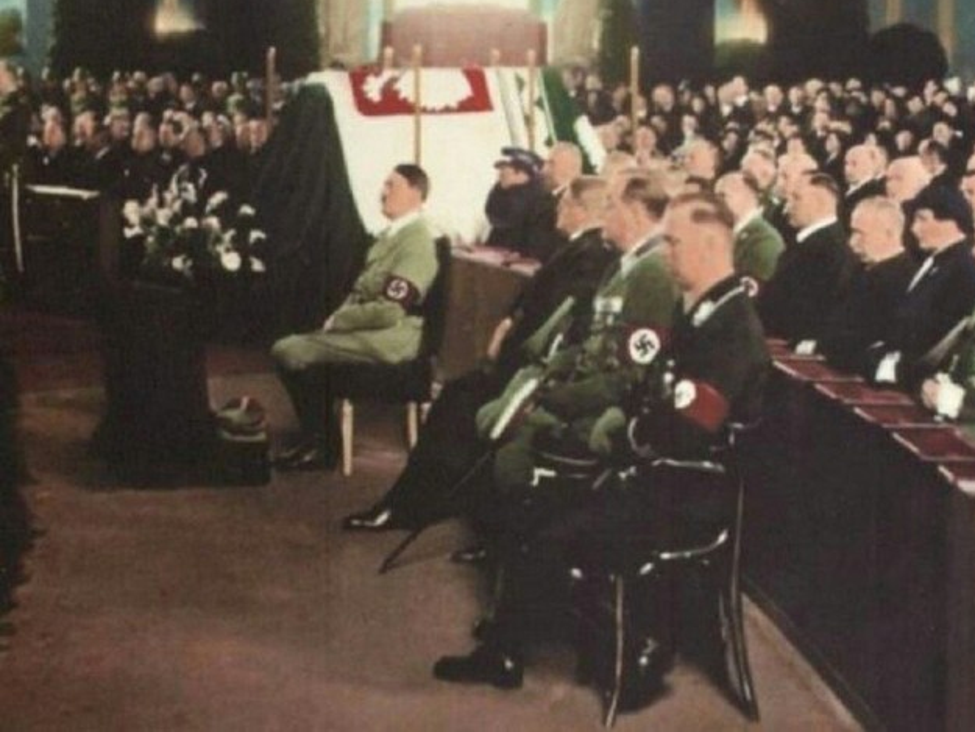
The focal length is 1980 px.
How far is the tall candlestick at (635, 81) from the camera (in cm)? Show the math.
Edge pixels: (634, 45), (635, 126)
Real size: about 38.7 cm
Size in the image = sqrt((635 - 634)^2 + (126 - 45)^2) = 81 px
Distance from the camera = focal length * real size / size in the image = 1980 * 38.7 / 81 = 946.0 cm
